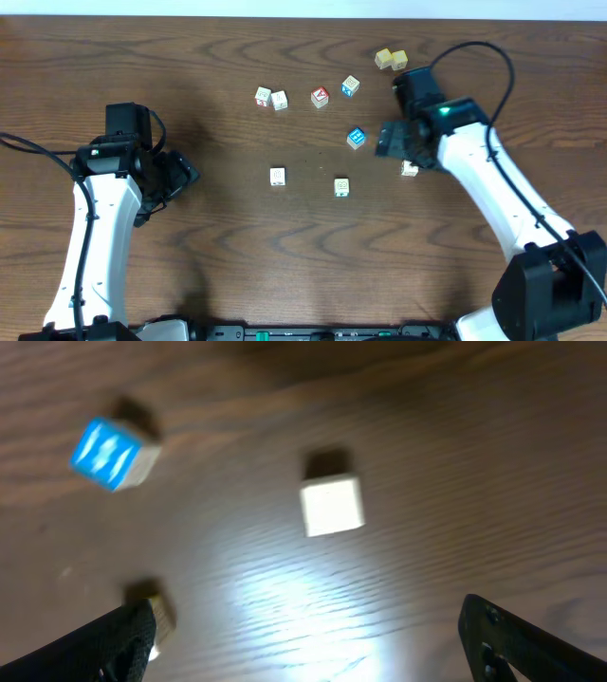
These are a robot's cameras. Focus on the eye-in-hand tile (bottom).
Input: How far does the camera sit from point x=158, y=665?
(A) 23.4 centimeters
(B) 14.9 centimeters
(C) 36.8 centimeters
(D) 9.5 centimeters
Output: A
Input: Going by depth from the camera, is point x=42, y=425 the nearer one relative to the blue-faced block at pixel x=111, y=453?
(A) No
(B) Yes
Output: A
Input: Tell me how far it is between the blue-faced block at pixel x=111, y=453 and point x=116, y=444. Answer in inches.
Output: 0.2 inches
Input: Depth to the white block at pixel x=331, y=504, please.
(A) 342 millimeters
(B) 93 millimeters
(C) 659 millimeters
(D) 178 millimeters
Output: D
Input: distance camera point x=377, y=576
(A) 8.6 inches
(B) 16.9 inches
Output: A
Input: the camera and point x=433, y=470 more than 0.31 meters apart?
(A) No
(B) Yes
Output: A
